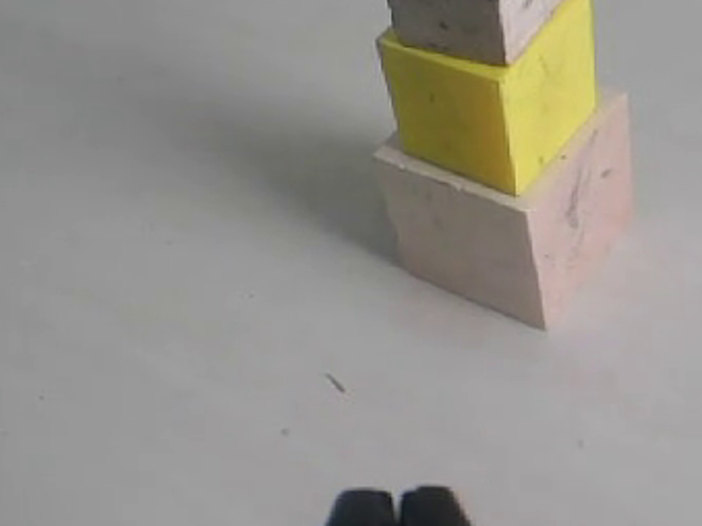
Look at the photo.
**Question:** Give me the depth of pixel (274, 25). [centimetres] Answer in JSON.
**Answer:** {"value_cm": 67.0}

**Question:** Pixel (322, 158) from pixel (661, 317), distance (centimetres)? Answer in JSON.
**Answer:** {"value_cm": 21.6}

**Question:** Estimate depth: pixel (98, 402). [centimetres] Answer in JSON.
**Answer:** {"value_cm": 49.6}

